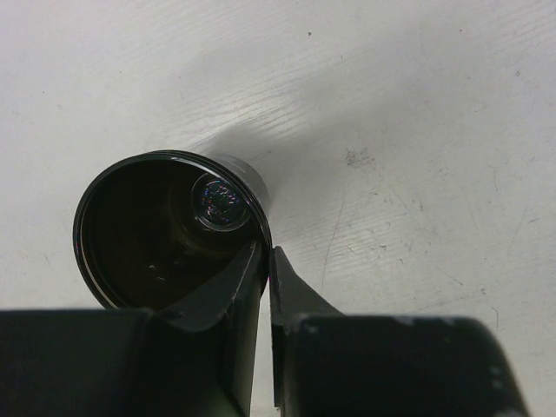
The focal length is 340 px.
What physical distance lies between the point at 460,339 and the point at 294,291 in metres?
0.061

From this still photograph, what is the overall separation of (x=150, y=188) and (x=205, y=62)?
96 millimetres

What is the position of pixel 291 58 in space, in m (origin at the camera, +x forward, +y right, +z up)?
(0.218, 0.010, 0.099)

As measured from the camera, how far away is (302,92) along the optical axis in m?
0.223

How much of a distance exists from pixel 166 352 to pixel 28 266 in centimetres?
31.6

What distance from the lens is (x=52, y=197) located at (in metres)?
0.264

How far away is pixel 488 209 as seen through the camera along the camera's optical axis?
0.231 metres

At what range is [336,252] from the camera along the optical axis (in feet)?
0.824

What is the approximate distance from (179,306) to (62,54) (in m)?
0.236

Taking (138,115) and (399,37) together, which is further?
(138,115)

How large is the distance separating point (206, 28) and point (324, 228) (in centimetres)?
15.5

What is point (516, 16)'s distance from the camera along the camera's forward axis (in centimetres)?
19.9

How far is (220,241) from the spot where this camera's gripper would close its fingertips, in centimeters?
7.9

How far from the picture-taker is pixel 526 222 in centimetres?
23.0

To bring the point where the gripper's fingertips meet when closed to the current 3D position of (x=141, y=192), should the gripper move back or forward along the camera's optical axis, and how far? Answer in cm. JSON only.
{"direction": "forward", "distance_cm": 3.4}

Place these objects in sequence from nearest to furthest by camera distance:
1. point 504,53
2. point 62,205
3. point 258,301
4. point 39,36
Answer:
point 258,301 → point 504,53 → point 39,36 → point 62,205

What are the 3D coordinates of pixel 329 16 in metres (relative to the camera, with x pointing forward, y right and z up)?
(0.209, 0.033, 0.121)

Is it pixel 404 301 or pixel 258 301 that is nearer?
pixel 258 301

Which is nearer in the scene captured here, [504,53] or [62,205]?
[504,53]

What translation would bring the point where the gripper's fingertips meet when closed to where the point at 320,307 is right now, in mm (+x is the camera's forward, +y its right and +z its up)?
(-69, 15, -5)

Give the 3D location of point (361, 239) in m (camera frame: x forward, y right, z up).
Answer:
(0.246, 0.062, -0.019)

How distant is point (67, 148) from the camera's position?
0.251m

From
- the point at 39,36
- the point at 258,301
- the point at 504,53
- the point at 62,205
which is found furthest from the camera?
the point at 62,205

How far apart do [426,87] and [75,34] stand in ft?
0.773

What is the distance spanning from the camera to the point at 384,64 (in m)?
0.214

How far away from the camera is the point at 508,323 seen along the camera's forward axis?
0.826 ft

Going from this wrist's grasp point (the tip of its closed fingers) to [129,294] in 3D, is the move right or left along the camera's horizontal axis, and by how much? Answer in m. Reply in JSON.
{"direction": "left", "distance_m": 0.069}
